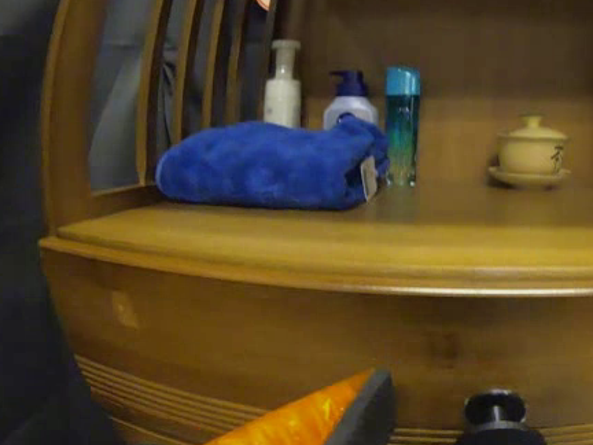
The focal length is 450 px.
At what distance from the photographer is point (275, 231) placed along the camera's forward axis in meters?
0.294

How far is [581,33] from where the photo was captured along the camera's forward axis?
44.6 cm

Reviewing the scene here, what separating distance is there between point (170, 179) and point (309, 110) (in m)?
0.281

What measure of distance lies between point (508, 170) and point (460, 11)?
0.266 meters

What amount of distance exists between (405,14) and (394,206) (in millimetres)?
349

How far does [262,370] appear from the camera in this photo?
0.248 m

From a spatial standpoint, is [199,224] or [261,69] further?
[261,69]

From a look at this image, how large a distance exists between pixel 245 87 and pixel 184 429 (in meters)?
0.437

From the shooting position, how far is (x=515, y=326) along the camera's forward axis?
0.191m

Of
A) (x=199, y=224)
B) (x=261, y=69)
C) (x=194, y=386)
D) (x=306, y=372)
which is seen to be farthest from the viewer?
(x=261, y=69)

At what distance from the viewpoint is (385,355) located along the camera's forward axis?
0.715 ft

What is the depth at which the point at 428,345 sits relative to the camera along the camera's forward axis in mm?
209

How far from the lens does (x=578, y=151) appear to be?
1.568ft

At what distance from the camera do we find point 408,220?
312 mm

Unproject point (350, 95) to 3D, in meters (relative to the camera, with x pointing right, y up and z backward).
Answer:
(0.058, 0.174, -0.524)

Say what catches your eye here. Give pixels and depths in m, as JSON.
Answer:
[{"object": "countertop", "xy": [487, 241], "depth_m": 0.245}, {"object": "folded blue towel", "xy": [269, 166], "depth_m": 0.358}, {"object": "small lidded cup", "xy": [530, 151], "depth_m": 0.412}, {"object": "drawer knob", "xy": [498, 431], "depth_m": 0.167}]

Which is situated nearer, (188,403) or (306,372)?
(306,372)

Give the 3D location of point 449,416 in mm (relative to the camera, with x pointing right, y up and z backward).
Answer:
(72, -122, -214)
